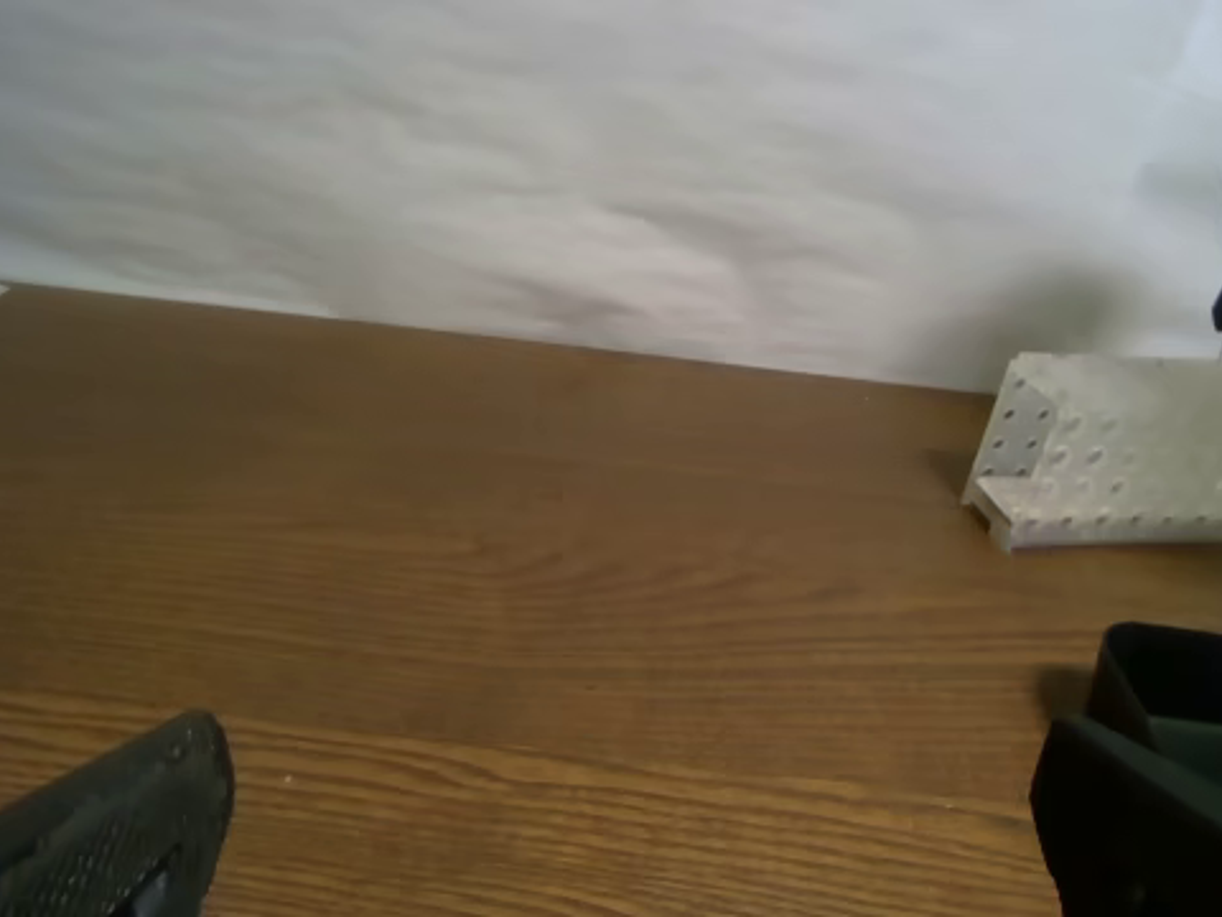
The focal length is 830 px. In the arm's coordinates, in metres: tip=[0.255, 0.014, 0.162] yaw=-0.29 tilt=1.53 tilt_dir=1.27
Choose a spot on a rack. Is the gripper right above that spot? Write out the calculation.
Rack: at (1154, 454)
Where the gripper would land: below the image
Gap right in the image ≈ 0.273 m
Gap up in the image ≈ 0.334 m
Image right, in the arm's axes = (cos(yaw), sin(yaw)) = (cos(-0.29), sin(-0.29)) = (0.958, -0.286)
Image up, in the arm's axes = (-sin(yaw), cos(yaw)) = (0.286, 0.958)
Move = gap right × image right + gap up × image up = 0.273 × (0.958, -0.286) + 0.334 × (0.286, 0.958) = (0.357, 0.242) m
Target = tip + move = (0.255, 0.014) + (0.357, 0.242) = (0.612, 0.256) m
Distance to move = √(0.357² + 0.242²) = 0.431 m
Lined up (within 0.02 m)? 0.431 ≥ 0.02, so no
